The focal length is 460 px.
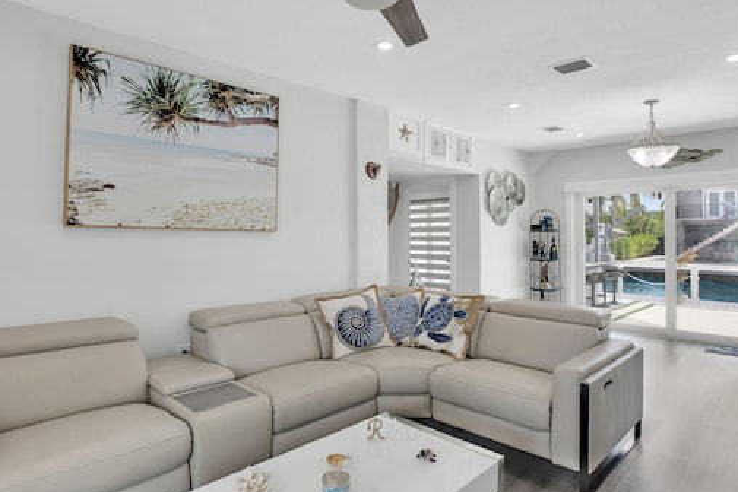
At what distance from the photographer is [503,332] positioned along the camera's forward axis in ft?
10.5

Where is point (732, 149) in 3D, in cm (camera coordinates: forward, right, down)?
(508, 406, -108)

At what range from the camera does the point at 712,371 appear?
430 centimetres

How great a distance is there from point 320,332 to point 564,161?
4744 mm

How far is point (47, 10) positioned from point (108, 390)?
207cm

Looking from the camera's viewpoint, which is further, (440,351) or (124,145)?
(440,351)

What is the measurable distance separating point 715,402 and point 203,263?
156 inches

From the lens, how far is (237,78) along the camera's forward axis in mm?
3334

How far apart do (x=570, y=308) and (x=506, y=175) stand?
3356mm

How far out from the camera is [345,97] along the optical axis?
160 inches

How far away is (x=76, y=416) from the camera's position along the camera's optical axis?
86.4 inches

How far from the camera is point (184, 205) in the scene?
3.03 metres

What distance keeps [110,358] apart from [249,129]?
178 cm

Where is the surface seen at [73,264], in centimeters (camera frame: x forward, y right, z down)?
(263, -168, 11)

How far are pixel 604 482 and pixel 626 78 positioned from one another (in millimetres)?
2857

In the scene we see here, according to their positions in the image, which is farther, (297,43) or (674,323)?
(674,323)

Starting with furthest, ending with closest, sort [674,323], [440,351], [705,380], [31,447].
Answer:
[674,323] → [705,380] → [440,351] → [31,447]

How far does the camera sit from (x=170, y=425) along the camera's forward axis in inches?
82.4

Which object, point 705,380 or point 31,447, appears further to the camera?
point 705,380

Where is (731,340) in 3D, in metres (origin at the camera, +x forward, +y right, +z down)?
(5.24, 4.15, 1.08)

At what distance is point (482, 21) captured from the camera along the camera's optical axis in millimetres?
2601

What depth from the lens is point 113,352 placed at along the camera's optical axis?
2470mm

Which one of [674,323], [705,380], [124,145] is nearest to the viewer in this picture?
[124,145]
